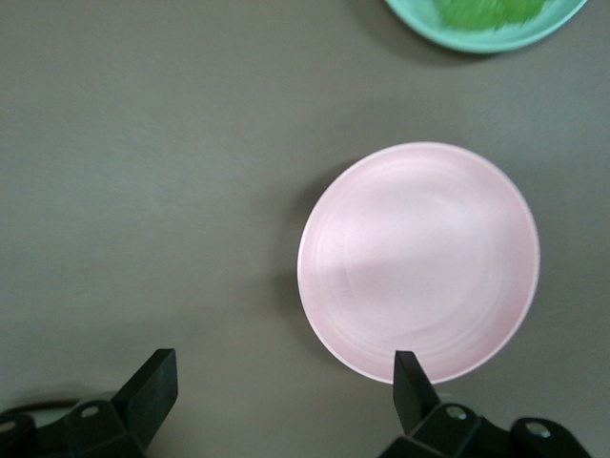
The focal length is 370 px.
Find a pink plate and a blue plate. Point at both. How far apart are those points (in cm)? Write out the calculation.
Pink plate: pixel (420, 253), depth ≈ 32.4 cm
Blue plate: pixel (500, 38), depth ≈ 30.1 cm
Difference across the image ≈ 18.8 cm
Depth difference = 32.4 − 30.1 = 2.3 cm
Total distance = √(difference across the image² + depth difference²) = √(18.8² + 2.3²) = 18.9 cm
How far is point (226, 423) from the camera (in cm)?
33.9
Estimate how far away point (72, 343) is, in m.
0.322
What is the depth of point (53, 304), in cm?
31.7
